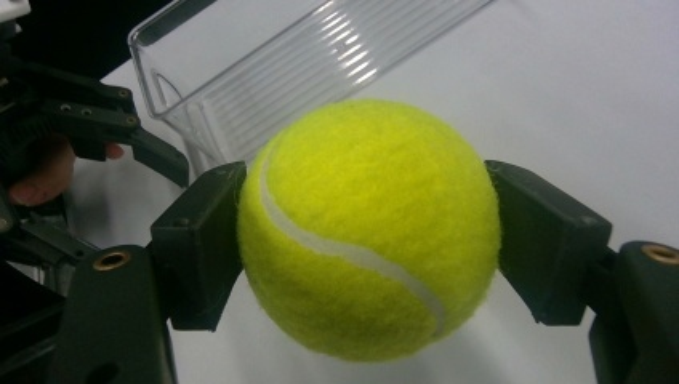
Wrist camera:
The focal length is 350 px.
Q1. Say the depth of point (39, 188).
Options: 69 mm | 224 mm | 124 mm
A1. 224 mm

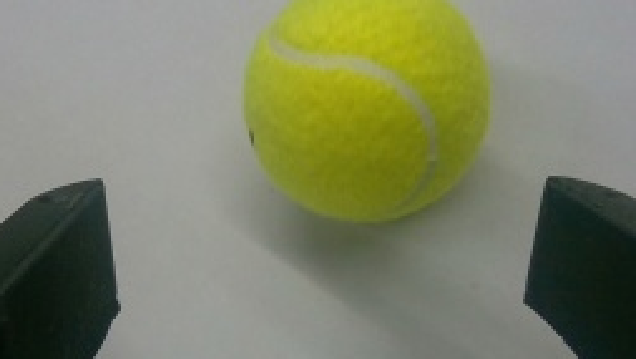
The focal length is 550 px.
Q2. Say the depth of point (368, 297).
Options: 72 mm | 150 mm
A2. 150 mm

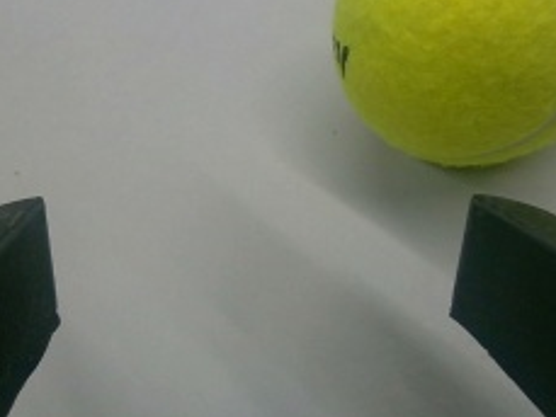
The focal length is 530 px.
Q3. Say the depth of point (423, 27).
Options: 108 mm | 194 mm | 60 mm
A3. 108 mm

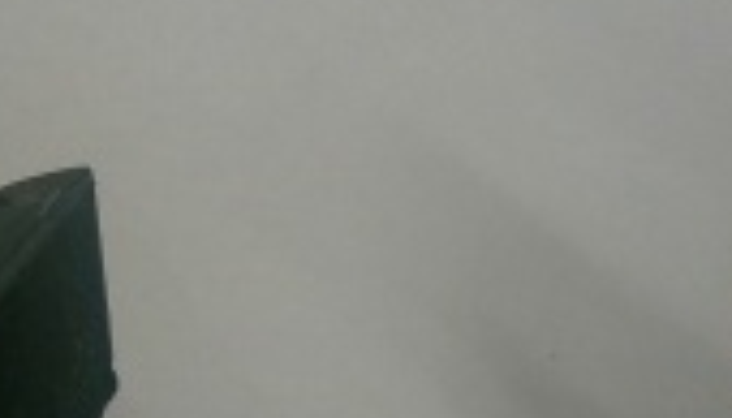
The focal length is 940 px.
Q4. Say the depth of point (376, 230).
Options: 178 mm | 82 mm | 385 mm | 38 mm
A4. 178 mm

